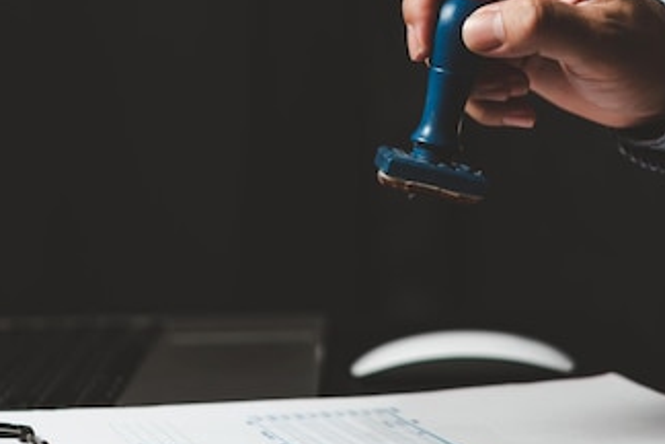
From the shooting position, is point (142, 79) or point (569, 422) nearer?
point (569, 422)

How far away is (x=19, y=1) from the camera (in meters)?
1.81

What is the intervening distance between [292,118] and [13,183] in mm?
367

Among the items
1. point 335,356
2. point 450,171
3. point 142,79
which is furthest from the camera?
point 142,79

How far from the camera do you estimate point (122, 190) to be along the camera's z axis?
72.6 inches

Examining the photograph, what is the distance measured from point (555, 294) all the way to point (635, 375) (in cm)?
89

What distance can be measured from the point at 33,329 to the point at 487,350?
1.34 feet

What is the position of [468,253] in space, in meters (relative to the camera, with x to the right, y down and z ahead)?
(0.18, 0.04, 1.91)

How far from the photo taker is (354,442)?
0.71m

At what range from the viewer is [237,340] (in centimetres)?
116

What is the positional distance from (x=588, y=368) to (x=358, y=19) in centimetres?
93

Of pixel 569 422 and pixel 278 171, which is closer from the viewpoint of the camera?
pixel 569 422

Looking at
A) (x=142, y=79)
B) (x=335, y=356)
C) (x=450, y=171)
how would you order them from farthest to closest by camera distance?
1. (x=142, y=79)
2. (x=335, y=356)
3. (x=450, y=171)

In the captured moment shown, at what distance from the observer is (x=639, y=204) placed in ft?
6.25

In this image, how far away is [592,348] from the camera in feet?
3.78

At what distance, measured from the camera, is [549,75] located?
931mm

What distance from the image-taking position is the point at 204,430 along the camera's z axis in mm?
724

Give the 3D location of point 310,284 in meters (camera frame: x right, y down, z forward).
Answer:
(-0.03, 0.08, 1.91)

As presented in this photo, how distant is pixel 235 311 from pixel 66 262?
0.74 feet

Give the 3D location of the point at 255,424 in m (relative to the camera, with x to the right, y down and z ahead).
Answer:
(-0.04, 0.10, 0.74)

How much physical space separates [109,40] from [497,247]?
0.58 m

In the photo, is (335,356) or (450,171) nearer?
(450,171)

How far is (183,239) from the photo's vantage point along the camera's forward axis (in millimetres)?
1866
